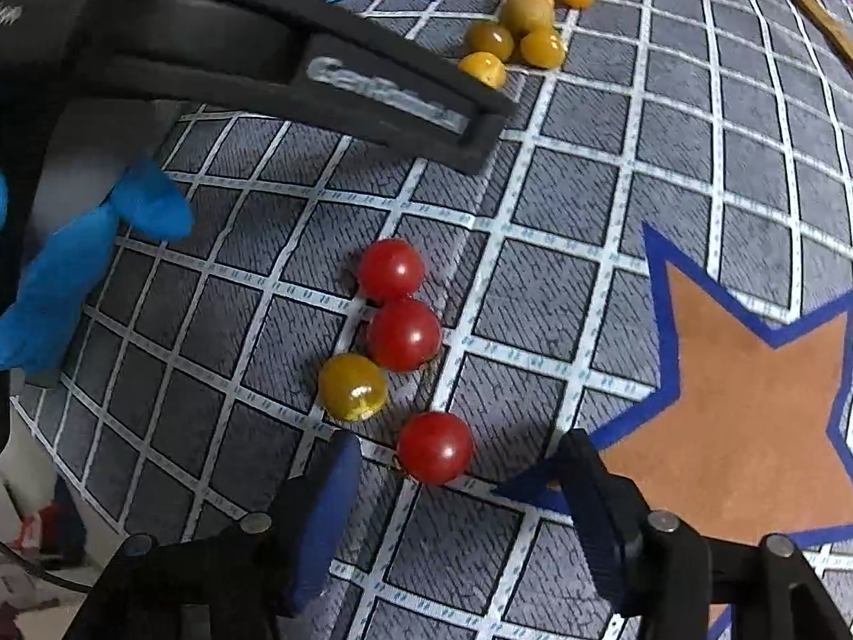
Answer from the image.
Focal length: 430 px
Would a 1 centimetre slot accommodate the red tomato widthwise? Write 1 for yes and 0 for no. 0
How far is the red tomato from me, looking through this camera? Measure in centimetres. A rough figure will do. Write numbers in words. Eleven centimetres.
